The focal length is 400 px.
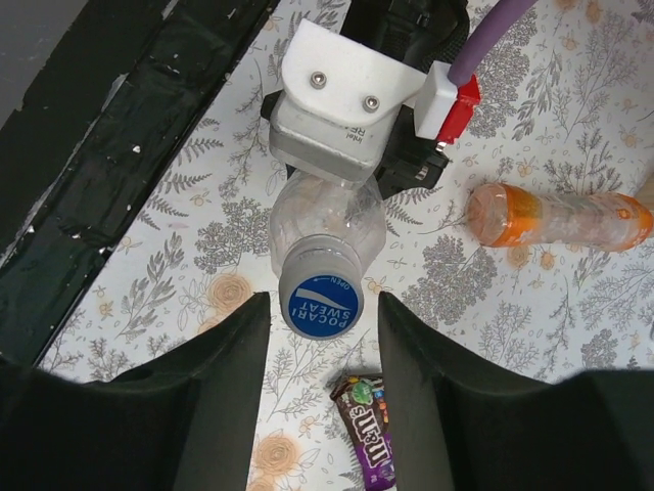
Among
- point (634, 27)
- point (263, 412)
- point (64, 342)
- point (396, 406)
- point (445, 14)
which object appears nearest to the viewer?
point (396, 406)

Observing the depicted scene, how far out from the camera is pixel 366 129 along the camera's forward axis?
14.0 centimetres

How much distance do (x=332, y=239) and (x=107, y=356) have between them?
30.7cm

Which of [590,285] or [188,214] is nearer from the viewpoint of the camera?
[188,214]

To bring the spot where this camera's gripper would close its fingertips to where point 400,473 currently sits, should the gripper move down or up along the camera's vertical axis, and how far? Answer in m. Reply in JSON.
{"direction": "down", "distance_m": 0.039}

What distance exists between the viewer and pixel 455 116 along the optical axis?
123mm

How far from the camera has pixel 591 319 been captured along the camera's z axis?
46.8cm

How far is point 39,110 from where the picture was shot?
335 mm

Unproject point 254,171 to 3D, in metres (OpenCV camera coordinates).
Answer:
(-0.068, -0.073, 0.375)

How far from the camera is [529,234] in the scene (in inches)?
14.45

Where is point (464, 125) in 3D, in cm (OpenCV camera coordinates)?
(4.3, -3.9, 12.6)

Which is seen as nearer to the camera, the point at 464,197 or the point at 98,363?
the point at 98,363

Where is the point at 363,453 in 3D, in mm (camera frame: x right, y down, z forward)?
(36, 207, 406)

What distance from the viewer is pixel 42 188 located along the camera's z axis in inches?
13.40

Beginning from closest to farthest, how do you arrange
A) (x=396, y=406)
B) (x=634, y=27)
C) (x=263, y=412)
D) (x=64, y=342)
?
(x=396, y=406) → (x=64, y=342) → (x=263, y=412) → (x=634, y=27)

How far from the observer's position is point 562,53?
42.9cm

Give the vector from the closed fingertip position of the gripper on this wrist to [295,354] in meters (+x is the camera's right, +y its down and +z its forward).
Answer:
(-0.030, 0.084, 0.250)

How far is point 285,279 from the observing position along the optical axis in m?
0.141

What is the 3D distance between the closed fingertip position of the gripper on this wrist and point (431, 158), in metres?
0.095

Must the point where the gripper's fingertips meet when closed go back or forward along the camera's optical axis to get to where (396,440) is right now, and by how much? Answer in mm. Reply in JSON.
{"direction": "back", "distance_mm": 42}

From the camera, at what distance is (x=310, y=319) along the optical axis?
0.460ft

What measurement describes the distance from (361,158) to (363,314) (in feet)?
0.943

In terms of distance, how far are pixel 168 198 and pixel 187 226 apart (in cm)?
3.0

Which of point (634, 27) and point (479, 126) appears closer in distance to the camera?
point (479, 126)

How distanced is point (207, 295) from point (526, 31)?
0.424 meters

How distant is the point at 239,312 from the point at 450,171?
347 mm
